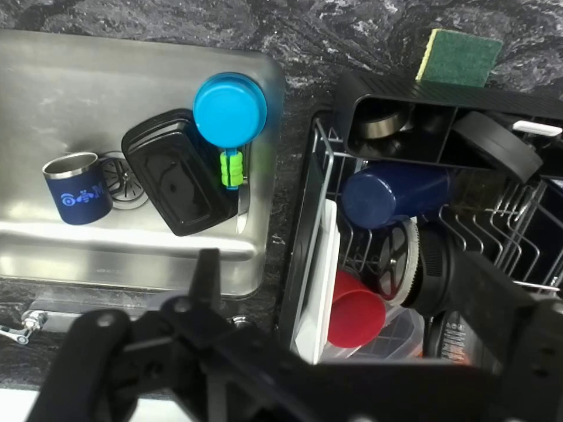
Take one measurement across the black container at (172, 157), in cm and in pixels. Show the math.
Real span ≈ 21.0 cm
Edge pixels: (150, 118), (214, 225)
Apparent span = √((214 − 150)² + (225 − 118)²) = 125 px
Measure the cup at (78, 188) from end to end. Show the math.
Real span ≈ 11.5 cm
Edge pixels: (67, 155), (89, 222)
Apparent span = √((89 − 67)² + (222 − 155)²) = 71 px
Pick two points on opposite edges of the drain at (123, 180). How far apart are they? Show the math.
Real span ≈ 11.2 cm
Edge pixels: (114, 151), (132, 209)
Apparent span = √((132 − 114)² + (209 − 151)²) = 61 px
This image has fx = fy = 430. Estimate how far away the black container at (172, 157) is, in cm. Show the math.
Distance = focal length × real span / apparent span = 430 × 21.0 / 125 = 72.2 cm
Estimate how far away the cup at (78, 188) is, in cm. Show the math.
Distance = focal length × real span / apparent span = 430 × 11.5 / 71 = 69.6 cm
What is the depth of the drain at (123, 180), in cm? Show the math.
Distance = focal length × real span / apparent span = 430 × 11.2 / 61 = 79.0 cm
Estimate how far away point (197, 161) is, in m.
0.694
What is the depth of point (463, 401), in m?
0.085
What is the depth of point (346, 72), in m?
0.495
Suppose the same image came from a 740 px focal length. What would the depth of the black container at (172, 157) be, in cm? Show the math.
Distance = focal length × real span / apparent span = 740 × 21.0 / 125 = 124.3 cm
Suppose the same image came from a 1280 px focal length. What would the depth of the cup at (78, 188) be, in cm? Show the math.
Distance = focal length × real span / apparent span = 1280 × 11.5 / 71 = 207.3 cm
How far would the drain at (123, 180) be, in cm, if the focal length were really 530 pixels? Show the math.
Distance = focal length × real span / apparent span = 530 × 11.2 / 61 = 97.3 cm
